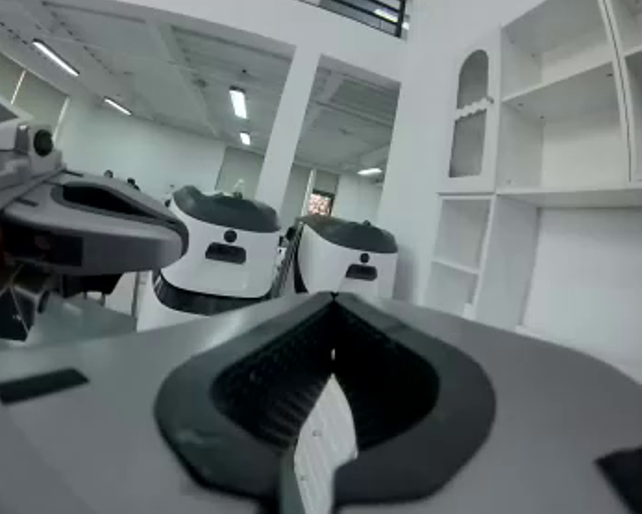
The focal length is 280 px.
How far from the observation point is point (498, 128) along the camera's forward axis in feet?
2.391

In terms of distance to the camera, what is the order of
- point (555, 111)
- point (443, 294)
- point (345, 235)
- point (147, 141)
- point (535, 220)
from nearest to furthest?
point (555, 111) → point (535, 220) → point (443, 294) → point (345, 235) → point (147, 141)

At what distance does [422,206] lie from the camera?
1.580 meters

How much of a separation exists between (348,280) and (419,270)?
42.9cm

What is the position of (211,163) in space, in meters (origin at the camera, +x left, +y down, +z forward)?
(2.685, -2.132, 6.277)

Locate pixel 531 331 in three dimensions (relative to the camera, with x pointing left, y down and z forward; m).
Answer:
(-0.685, 0.294, 0.830)

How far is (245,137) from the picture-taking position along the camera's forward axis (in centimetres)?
544.5

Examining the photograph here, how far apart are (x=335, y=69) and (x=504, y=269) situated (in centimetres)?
214.1

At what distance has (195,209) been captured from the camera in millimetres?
1094

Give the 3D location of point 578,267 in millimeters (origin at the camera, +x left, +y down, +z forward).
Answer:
(-784, 91, 701)

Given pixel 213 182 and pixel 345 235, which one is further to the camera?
pixel 213 182

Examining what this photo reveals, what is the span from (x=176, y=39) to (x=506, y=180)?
3.387m

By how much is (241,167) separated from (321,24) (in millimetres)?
5072

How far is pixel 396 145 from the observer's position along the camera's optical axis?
6.512ft

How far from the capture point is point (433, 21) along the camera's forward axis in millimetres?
1497

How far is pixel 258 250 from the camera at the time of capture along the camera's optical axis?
1.230 meters

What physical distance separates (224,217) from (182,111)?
5.125 metres

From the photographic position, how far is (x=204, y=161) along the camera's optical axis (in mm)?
6223

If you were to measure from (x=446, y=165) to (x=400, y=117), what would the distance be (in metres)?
1.245

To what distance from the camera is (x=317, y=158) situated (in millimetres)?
5749

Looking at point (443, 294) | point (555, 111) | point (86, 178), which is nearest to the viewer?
point (86, 178)

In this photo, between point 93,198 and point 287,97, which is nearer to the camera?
point 93,198

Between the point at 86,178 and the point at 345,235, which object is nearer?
the point at 86,178
